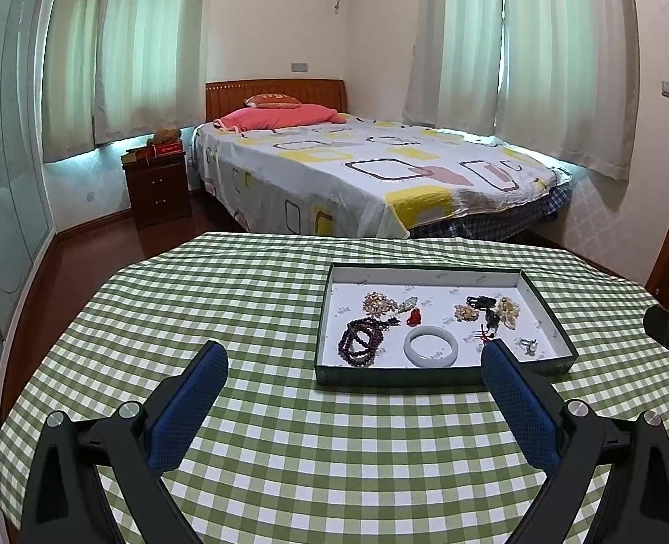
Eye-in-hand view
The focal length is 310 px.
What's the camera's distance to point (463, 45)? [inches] 58.5 inches
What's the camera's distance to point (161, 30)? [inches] 58.1 inches
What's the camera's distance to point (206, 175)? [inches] 72.7 inches
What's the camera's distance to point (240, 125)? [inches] 74.2 inches
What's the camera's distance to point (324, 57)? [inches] 95.9 inches
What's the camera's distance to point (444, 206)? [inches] 29.4 inches
